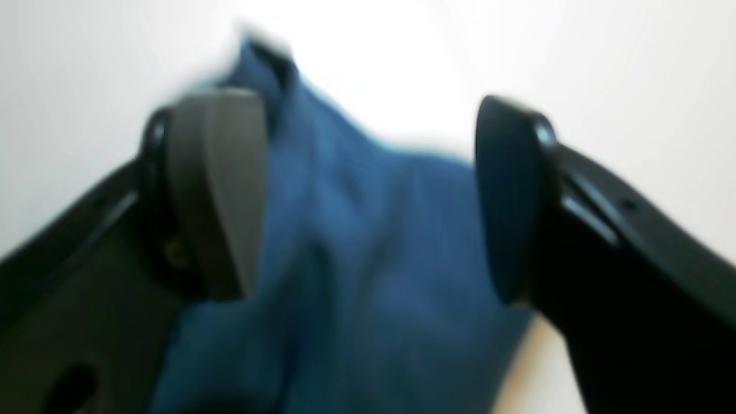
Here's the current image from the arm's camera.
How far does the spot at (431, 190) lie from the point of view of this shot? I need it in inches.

7.7

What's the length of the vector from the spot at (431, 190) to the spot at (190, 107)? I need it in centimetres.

12.6

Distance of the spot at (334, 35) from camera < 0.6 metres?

Yes.

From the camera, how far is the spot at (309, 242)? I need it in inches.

6.8

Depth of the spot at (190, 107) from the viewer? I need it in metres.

0.082

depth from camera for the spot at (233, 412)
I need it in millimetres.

148

